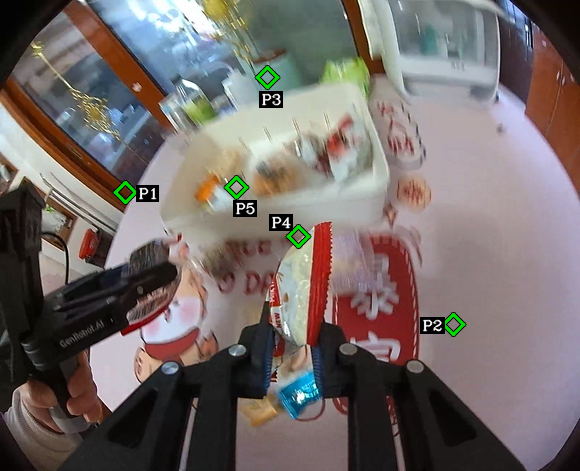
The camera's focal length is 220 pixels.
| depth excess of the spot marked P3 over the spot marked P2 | 219 millimeters |
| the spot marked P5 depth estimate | 327 millimeters |
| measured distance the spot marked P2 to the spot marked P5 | 347 millimeters |
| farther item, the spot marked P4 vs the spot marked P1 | The spot marked P1 |
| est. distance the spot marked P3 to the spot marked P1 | 1143 millimeters |
